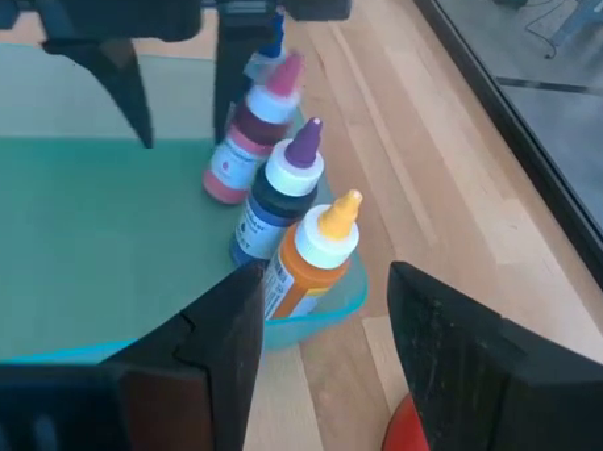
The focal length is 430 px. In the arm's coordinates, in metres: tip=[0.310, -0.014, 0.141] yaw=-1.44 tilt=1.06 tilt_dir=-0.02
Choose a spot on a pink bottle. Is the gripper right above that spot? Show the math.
Pink bottle: at (245, 137)
Where the gripper would land: (226, 428)
Error right in the image ≈ -0.015 m (as if seen from straight overhead; perspective puts the point's pixel right of the landing spot)
Error up in the image ≈ 0.140 m
Image right, in the arm's axes = (cos(yaw), sin(yaw)) = (cos(-1.44), sin(-1.44)) = (0.130, -0.991)
Image up, in the arm's axes = (-sin(yaw), cos(yaw)) = (0.991, 0.130)
Move = error right * image right + error up * image up = -0.015 * (0.130, -0.991) + 0.140 * (0.991, 0.130) = (0.137, 0.033) m
Goal = tip + move = (0.310, -0.014) + (0.137, 0.033) = (0.447, 0.019) m
Distance to move = sqrt(0.137^2 + 0.033^2) = 0.141 m
Lined up (within 0.02 m)? 0.141 >= 0.02, so no
